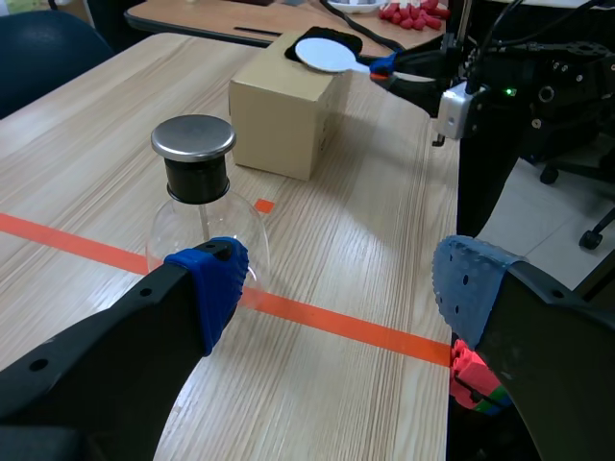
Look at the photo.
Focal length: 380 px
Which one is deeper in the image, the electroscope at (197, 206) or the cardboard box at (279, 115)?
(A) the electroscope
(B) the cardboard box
(B) the cardboard box
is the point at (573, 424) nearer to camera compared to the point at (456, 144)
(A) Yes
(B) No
(A) Yes
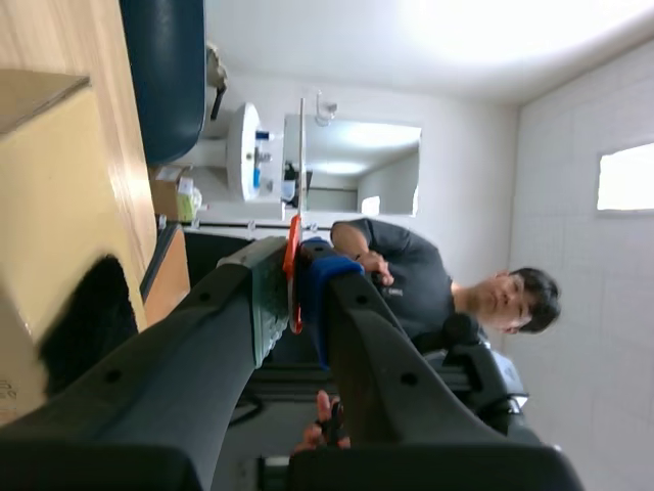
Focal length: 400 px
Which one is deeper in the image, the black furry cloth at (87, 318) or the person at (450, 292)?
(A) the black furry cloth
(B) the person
(B) the person
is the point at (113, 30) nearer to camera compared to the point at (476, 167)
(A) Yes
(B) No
(A) Yes
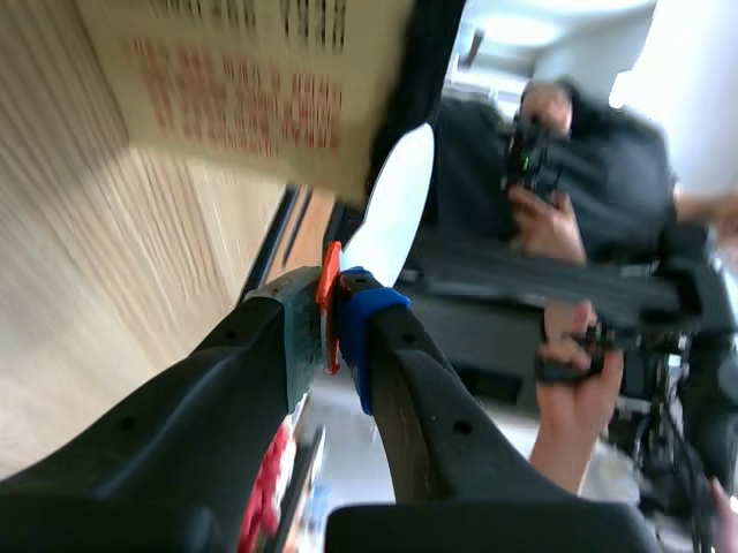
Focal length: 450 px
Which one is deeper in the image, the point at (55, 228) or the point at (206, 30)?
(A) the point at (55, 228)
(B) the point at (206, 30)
(A) the point at (55, 228)
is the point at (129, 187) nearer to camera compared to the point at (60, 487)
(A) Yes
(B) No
(B) No
